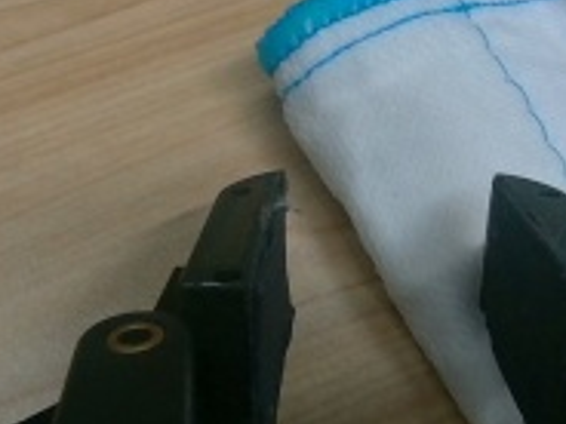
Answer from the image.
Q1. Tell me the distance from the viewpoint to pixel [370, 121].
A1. 10.0 cm.

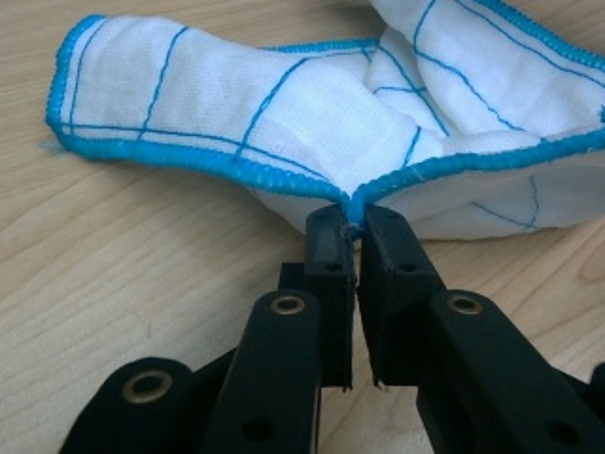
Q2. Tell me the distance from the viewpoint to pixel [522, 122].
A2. 17.3 cm.

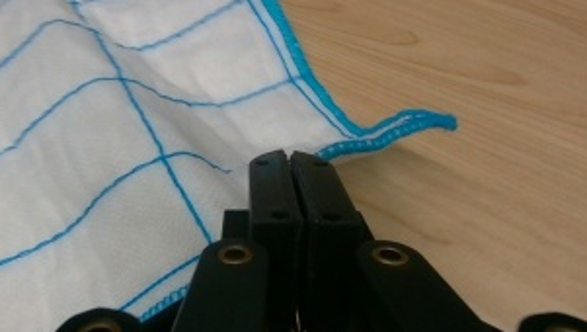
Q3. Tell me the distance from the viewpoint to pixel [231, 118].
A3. 18.0 cm.

